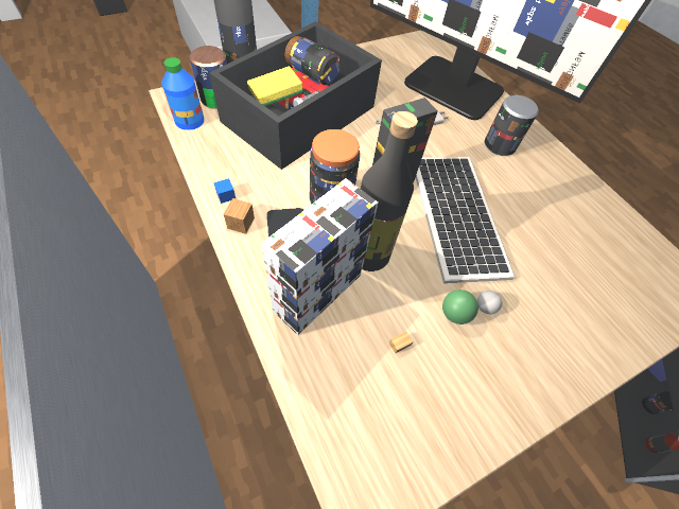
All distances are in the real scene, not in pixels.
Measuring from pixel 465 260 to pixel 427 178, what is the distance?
20.1 cm

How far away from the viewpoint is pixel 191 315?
4.827 ft

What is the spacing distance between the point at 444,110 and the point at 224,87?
1.696 ft

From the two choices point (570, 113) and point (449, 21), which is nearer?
point (449, 21)

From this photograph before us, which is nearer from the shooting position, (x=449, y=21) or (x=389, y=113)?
(x=389, y=113)

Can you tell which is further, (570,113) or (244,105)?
(570,113)

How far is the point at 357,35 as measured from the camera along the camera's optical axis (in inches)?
101.17

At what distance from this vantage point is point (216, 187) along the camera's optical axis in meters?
0.74

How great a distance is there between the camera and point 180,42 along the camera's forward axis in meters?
2.38

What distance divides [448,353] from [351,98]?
562 millimetres

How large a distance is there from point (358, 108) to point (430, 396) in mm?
631

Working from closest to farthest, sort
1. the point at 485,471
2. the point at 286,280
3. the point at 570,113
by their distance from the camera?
1. the point at 286,280
2. the point at 485,471
3. the point at 570,113

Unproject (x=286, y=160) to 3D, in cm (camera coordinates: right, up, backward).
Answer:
(-10.8, 19.4, -81.3)

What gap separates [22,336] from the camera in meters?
0.44

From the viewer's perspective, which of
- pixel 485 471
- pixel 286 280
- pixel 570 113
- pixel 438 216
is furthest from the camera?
pixel 570 113

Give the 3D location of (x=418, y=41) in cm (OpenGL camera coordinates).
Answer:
(22.4, 60.3, -111.8)

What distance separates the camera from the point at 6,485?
1153 millimetres

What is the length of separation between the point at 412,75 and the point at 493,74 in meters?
1.76

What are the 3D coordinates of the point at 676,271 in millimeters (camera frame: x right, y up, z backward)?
(645, -34, -756)

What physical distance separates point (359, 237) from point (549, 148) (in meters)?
0.62

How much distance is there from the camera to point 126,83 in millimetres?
2147

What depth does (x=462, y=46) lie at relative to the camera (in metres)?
0.93

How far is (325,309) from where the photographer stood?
0.66m
